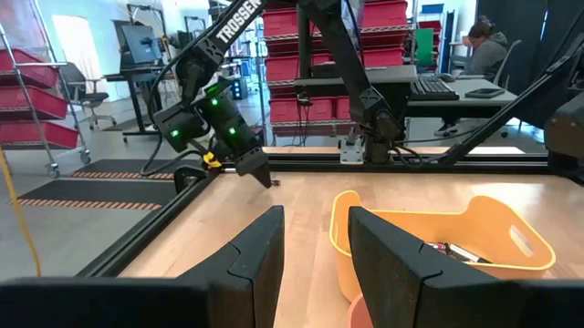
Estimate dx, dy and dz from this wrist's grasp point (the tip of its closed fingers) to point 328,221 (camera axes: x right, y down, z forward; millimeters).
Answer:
(46, 70, 372)

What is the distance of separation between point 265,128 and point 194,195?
7.433ft

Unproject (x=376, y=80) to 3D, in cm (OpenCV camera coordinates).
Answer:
(29.0, -30.5, 104.3)

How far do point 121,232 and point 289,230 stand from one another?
191.6cm

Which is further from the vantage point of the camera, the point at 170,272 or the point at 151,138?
the point at 151,138

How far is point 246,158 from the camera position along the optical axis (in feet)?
1.624

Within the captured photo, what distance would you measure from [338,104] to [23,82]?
295.4 centimetres

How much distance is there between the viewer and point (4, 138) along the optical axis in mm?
2997

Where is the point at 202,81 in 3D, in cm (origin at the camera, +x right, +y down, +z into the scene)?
(-15.1, -14.0, 48.2)

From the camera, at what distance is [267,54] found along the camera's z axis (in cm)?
242.0

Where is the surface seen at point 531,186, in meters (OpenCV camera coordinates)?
(0.445, 0.036, 0.549)

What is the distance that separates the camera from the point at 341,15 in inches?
20.84

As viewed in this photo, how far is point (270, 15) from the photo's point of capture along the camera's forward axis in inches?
86.70

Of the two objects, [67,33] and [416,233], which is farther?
[67,33]

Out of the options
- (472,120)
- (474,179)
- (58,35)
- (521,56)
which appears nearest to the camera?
(474,179)

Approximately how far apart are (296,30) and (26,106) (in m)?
2.712

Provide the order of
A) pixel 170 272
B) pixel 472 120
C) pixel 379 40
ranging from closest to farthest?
1. pixel 170 272
2. pixel 472 120
3. pixel 379 40

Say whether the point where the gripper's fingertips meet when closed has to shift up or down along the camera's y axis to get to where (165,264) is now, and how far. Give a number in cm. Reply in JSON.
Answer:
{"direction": "down", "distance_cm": 11.5}

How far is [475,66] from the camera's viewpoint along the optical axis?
299.8cm

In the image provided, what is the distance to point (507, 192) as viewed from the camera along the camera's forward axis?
53.2cm

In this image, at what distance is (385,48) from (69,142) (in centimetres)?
336.6

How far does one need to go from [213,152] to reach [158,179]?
2.544 metres

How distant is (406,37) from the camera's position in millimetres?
2183

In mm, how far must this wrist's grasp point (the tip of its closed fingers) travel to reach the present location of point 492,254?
341

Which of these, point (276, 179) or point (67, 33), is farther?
point (67, 33)

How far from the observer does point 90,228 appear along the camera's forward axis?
2035 mm

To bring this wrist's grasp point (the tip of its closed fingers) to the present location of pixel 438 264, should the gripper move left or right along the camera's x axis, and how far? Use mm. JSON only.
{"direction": "right", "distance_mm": 21}
